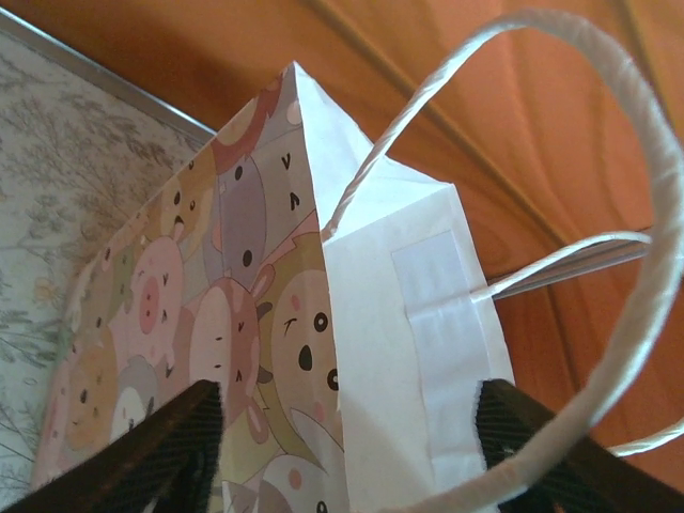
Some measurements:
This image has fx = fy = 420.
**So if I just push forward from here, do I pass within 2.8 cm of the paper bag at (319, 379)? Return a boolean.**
True

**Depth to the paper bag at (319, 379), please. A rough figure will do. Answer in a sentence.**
It's roughly 11 cm from the lens.

